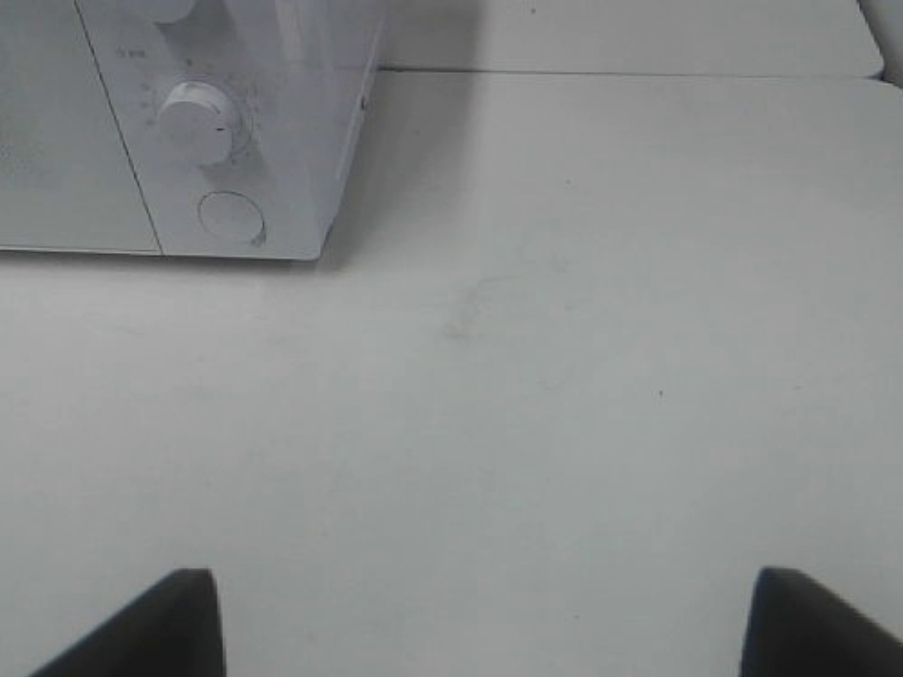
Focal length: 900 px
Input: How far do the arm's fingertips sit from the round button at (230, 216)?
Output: It's 42.6 centimeters.
